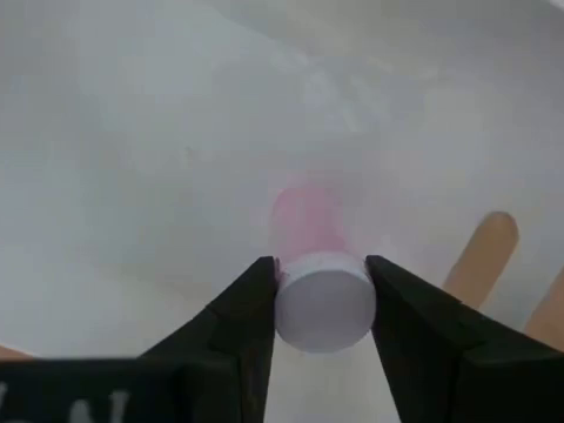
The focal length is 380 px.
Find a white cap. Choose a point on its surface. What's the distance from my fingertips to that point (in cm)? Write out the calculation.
Where the fingertips would meet: pixel (321, 276), depth ≈ 10.9 cm
White cap: pixel (327, 291), depth ≈ 9.2 cm
Forward = object depth - fingertip depth = 9.2 - 10.9 = -1.7 cm
Right of the fingertips ≈ 0.0 cm
Down from the fingertips ≈ 0.1 cm
Total distance = √(forward² + right² + down²) = √((-1.7)² + 0.0² + 0.1²) = 1.7 cm
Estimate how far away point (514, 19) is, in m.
0.145
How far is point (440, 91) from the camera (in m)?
0.150
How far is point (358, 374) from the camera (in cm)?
18.5
